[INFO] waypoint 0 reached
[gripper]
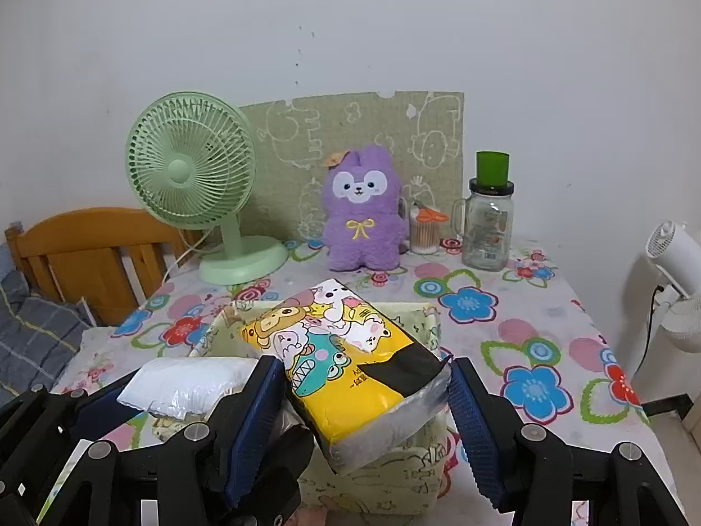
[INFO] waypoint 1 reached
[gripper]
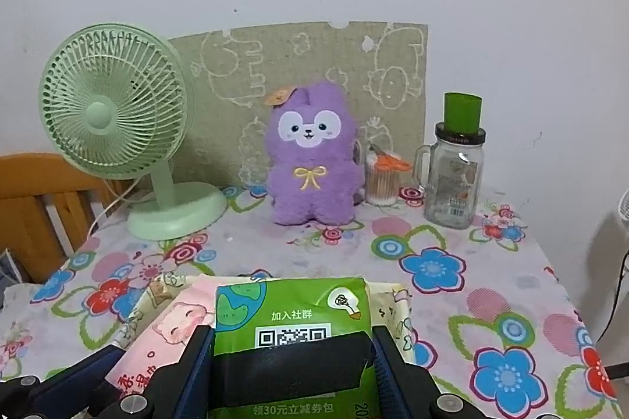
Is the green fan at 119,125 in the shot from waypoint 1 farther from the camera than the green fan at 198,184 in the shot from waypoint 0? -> No
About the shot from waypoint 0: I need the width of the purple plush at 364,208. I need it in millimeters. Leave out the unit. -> 124
